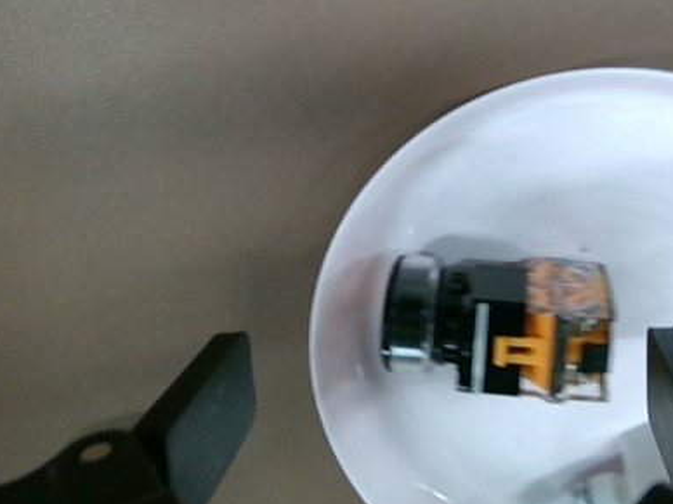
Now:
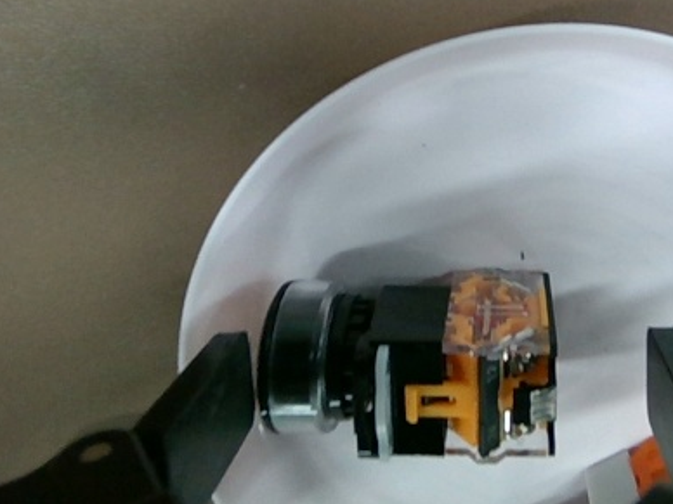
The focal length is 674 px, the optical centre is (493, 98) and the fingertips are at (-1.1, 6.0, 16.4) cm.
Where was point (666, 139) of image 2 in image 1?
out of view
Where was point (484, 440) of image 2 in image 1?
[553, 384]
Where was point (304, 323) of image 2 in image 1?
[417, 286]
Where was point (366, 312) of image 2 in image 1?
[463, 281]
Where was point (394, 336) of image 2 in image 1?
[490, 297]
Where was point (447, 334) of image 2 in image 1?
[528, 300]
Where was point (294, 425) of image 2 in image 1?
[405, 365]
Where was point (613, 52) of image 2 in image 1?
[664, 92]
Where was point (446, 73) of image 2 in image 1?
[532, 102]
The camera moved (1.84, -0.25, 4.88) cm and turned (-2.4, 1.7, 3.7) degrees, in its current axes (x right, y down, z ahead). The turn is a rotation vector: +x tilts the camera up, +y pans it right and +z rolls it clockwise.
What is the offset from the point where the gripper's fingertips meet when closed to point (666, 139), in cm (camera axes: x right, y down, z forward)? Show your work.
Same point in image 1: out of view, so can't triangulate
Estimated depth ≈ 16.6 cm
Right of the camera = (x - centre x) * depth / focal length = (666 - 493) * 16.6 / 674 = 4.3 cm
Down from the camera = (y - centre y) * depth / focal length = (139 - 98) * 16.6 / 674 = 1.0 cm
From the fingertips = (right, down, depth) - fingertips = (4.3, 1.0, 16.6) - (-1.1, 6.0, 16.4) = (5.4, -5.0, 0.2) cm
Would the fingertips close on that exact spot? no
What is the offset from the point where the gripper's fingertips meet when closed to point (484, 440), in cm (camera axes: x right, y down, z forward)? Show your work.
Same point in image 1: (553, 384)
Lens distortion: small
Corrected for the turn = (553, 384) rotated by (2.4, -1.7, -3.7) degrees = (549, 347)
Disparity in y = 347 - 440 = -93 px
Pixels from centre = 347 - 98 = 249 px
Depth = (focal length * move down - pixels from centre * move ahead) / disparity = (674 * (-0.25) - 249 * 4.88) / (-93) = (-168.5 - 1215.12) / (-93) = -1383.62 / (-93) = 14.9 cm
Right of the camera = (x - centre x) * depth / focal length = (484 - 493) * 14.9 / 674 = -0.2 cm
Down from the camera = (y - centre y) * depth / focal length = (440 - 98) * 14.9 / 674 = 7.6 cm
From the fingertips = (right, down, depth) - fingertips = (-0.2, 7.6, 14.9) - (-1.1, 6.0, 16.4) = (0.9, 1.6, -1.5) cm
Would the fingertips close on that exact spot? maybe
